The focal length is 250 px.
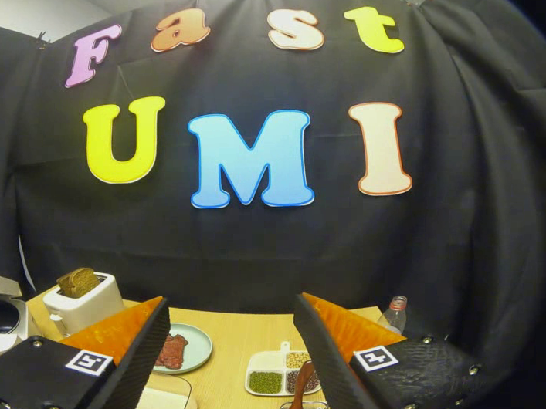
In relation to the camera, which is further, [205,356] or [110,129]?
[110,129]

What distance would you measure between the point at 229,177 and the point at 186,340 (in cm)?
50.2

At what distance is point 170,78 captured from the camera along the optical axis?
0.629 m

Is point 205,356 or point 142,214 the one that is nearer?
point 205,356

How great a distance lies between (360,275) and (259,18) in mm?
1006

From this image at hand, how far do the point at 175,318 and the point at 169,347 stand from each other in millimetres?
165

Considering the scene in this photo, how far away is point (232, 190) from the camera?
67.7cm

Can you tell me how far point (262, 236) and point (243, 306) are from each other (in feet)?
0.865

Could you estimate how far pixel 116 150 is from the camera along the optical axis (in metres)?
0.642

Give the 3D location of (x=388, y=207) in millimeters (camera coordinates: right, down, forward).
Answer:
(343, 12, 683)

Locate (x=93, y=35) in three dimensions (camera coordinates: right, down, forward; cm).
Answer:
(-69.1, -79.9, 57.9)

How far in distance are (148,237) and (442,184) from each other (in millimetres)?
924

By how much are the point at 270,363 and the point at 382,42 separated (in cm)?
111.9

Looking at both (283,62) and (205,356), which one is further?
(283,62)

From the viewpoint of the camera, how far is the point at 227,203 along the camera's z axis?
67.7cm

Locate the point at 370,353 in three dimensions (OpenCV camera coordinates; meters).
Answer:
(0.040, 0.064, 0.074)

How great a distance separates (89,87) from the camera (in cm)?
60.9

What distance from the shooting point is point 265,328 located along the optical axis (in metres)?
0.579

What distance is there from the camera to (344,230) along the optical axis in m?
0.688

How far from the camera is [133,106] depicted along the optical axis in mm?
627

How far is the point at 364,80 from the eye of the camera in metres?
0.654
